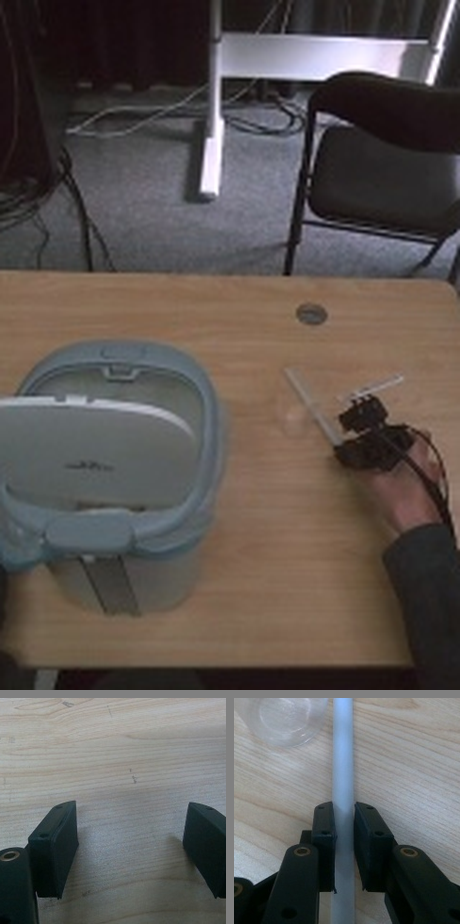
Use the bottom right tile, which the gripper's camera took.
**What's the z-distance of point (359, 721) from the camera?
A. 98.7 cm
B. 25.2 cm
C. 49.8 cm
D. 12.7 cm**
D. 12.7 cm

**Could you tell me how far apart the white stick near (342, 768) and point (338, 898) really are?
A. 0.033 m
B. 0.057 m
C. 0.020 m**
B. 0.057 m

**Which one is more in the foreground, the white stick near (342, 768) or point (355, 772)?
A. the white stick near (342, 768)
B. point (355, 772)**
A. the white stick near (342, 768)

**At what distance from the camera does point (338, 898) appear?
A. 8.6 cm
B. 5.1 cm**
A. 8.6 cm

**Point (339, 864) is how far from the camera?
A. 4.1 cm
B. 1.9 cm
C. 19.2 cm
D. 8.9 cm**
D. 8.9 cm

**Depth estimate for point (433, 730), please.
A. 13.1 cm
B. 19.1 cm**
A. 13.1 cm

